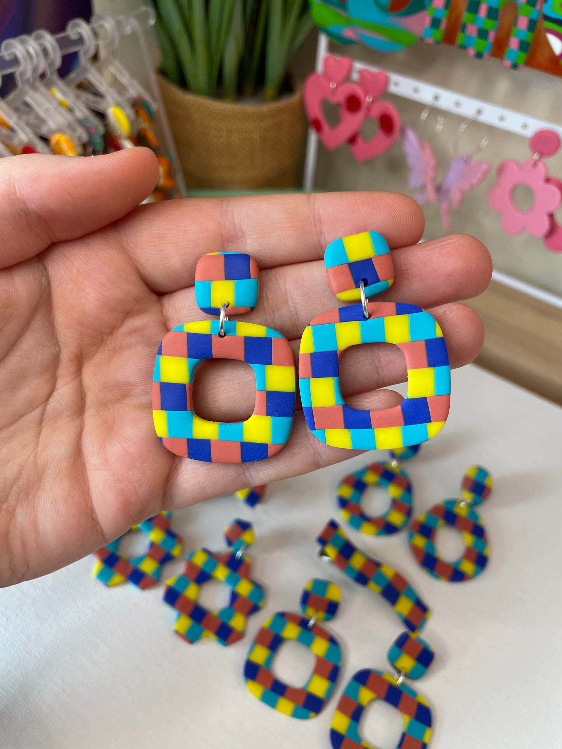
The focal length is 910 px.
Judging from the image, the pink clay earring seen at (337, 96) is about 5 centimeters long.
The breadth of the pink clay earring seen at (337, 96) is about 4 centimeters.
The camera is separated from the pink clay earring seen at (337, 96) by 53 centimeters.
